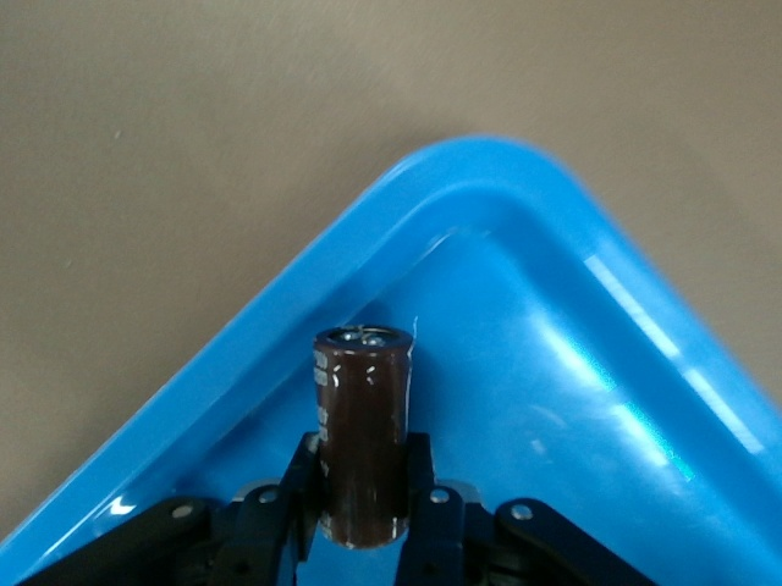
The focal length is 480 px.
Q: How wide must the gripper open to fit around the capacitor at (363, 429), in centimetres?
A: 2.5 cm.
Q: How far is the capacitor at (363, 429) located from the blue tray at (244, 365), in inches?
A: 1.5 in.
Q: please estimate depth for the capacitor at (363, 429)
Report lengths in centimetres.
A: 12.9 cm.
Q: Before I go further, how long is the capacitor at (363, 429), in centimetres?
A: 6.4 cm.
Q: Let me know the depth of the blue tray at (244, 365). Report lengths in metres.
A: 0.136 m.
